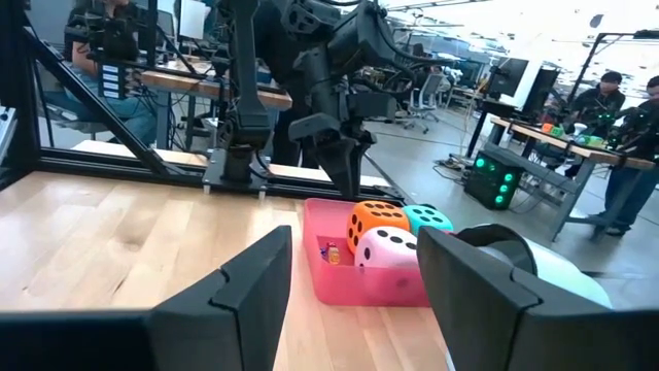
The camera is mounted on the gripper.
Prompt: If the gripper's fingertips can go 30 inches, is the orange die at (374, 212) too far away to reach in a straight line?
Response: No

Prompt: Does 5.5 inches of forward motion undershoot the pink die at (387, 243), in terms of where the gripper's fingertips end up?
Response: Yes

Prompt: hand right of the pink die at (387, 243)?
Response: No

